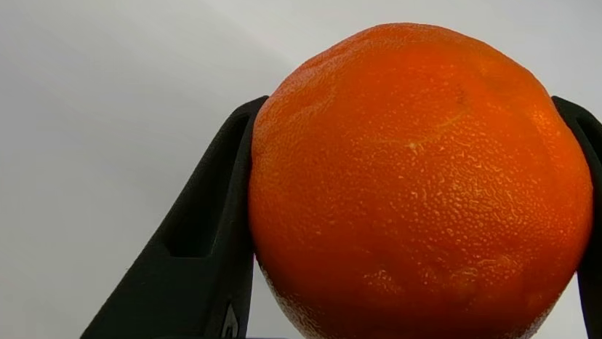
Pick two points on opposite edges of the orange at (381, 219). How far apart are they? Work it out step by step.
Real size ≈ 6.4 cm
Edge pixels: (266, 277), (566, 127)
Apparent size = √((566 − 266)² + (277 − 127)²) = 335 px
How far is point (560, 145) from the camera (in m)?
0.088
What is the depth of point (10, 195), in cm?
22.0
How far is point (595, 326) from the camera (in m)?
0.090
